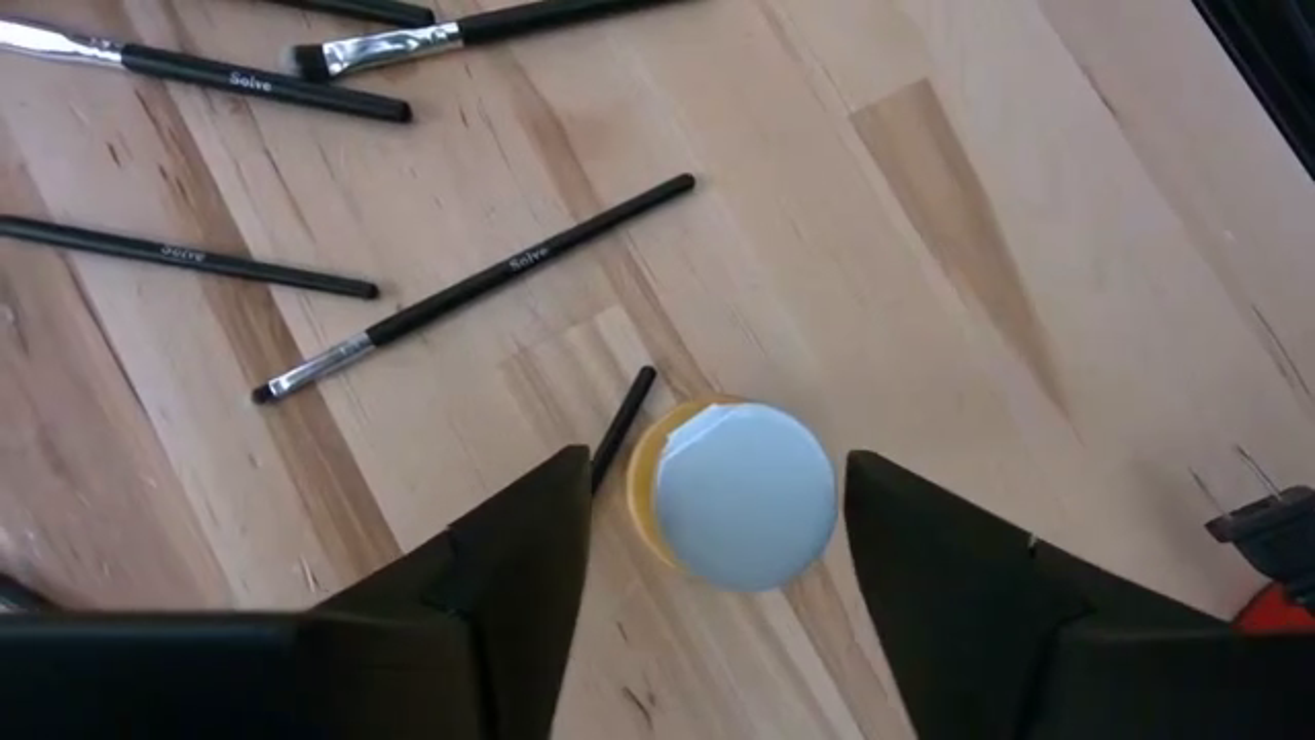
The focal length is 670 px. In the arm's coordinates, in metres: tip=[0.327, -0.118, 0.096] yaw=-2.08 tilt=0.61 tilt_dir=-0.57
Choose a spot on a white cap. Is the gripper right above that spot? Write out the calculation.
White cap: at (742, 494)
Spot straight below the gripper: (723, 491)
Gap right in the picture ~ 0.001 m
Gap up in the picture ~ -0.002 m
Picture right, in the arm's axes = (cos(yaw), sin(yaw)) = (cos(-2.08), sin(-2.08)) = (-0.487, -0.873)
Picture up, in the arm's axes = (-sin(yaw), cos(yaw)) = (0.873, -0.487)
Move = gap right * picture right + gap up * picture up = 0.001 * (-0.487, -0.873) + (-0.002) * (0.873, -0.487) = (-0.002, 0.000) m
Goal = tip + move = (0.327, -0.118) + (-0.002, 0.000) = (0.325, -0.118) m
Distance to move = sqrt((-0.002)**2 + 0.000**2) = 0.002 m
Lined up (within 0.02 m)? 0.002 < 0.02, so yes
